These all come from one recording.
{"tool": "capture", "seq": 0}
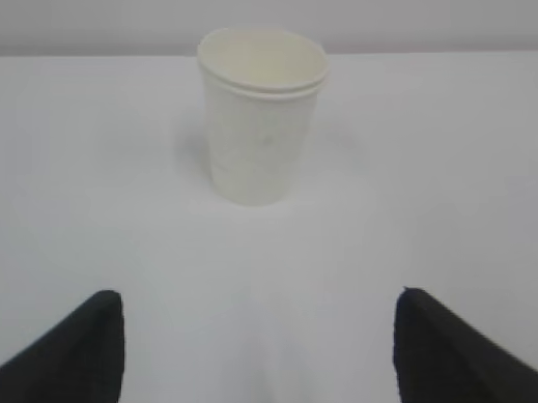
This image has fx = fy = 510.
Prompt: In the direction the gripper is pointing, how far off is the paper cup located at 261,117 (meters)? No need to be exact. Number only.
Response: 0.17

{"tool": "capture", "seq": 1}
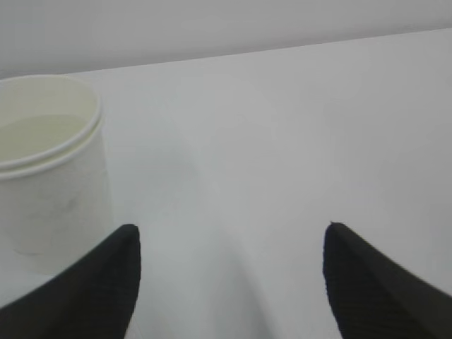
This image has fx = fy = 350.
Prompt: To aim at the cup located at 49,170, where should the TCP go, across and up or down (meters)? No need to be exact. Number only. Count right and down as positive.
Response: -0.07, -0.02

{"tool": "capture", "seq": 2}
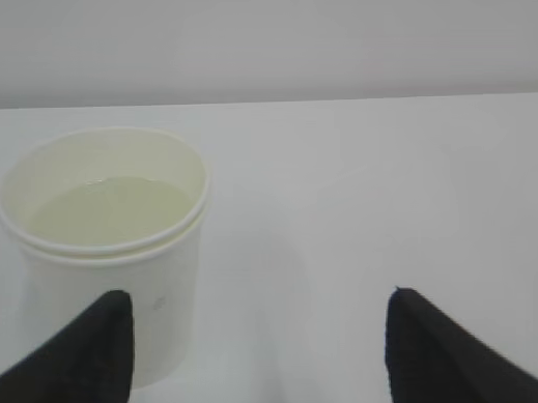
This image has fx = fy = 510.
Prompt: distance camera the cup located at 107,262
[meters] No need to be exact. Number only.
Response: 0.16

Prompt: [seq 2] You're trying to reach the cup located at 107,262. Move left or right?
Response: left

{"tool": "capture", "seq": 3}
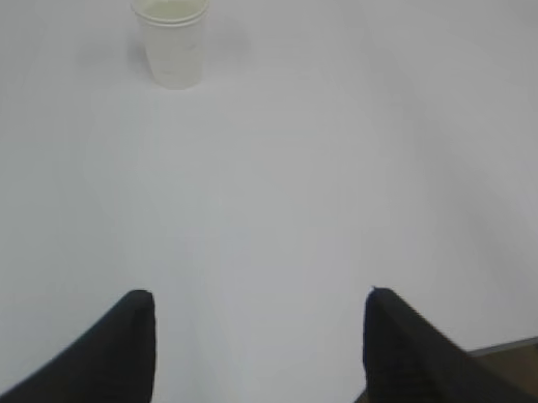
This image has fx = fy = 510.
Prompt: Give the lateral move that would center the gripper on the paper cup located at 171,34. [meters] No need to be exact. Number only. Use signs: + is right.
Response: -0.08

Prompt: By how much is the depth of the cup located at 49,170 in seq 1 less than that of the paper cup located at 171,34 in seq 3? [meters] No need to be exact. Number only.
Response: 0.33

